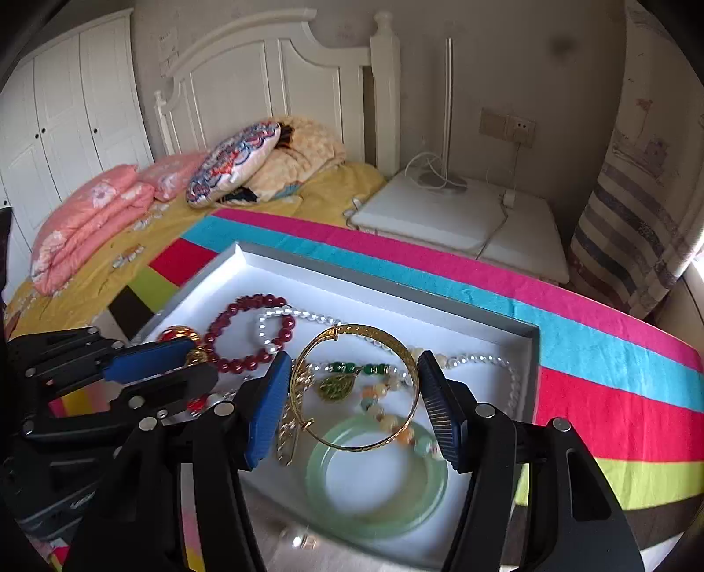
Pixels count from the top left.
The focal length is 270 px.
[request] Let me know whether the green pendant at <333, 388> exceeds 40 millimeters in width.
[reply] no
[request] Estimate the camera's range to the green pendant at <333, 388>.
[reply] 17.2 centimeters
